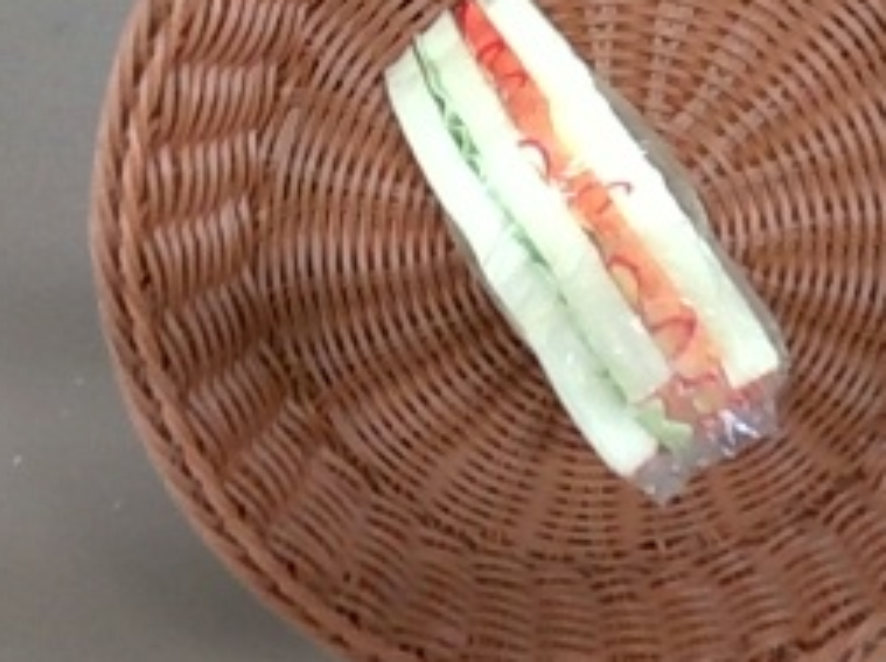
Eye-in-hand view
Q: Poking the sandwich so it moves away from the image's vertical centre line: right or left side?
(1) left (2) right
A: 1
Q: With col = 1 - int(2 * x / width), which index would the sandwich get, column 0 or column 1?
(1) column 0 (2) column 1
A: 1
